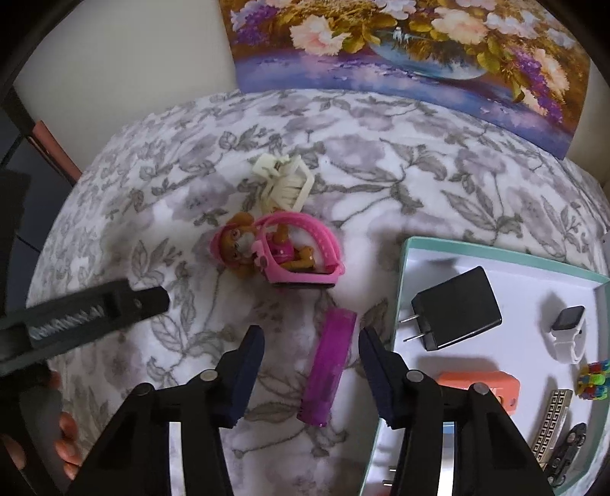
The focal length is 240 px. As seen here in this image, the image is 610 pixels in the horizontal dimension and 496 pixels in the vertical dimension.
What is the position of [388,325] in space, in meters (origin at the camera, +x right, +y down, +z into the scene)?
(0.055, 0.039, 0.154)

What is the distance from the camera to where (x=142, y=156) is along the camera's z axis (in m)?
0.31

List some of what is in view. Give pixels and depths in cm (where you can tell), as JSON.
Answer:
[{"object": "flower painting", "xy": [412, 41]}, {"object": "black charger", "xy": [457, 309], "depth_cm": 12.1}, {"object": "patterned lighter", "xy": [549, 427]}, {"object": "pink watch", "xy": [301, 278], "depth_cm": 14.2}, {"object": "orange case", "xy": [501, 383]}, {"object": "white smartwatch", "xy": [568, 332]}]

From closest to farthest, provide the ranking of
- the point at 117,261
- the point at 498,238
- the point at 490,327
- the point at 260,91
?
the point at 490,327 < the point at 498,238 < the point at 117,261 < the point at 260,91

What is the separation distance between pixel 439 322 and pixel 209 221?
0.21m

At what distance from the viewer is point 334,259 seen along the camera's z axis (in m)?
0.16

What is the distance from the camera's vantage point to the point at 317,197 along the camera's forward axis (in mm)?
200

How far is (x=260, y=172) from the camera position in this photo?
168mm

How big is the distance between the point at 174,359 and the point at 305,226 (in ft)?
0.51

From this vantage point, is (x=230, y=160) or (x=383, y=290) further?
(x=230, y=160)

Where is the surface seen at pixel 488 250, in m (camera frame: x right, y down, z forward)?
(0.128, -0.013, 0.131)

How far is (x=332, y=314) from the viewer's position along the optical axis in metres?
0.15

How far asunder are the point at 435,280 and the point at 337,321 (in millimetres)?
80

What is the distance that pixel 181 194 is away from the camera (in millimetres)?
222

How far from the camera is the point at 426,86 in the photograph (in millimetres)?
230

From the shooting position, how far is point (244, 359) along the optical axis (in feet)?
0.28

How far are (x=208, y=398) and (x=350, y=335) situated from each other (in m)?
0.10

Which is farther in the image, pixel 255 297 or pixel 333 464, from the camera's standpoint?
pixel 255 297
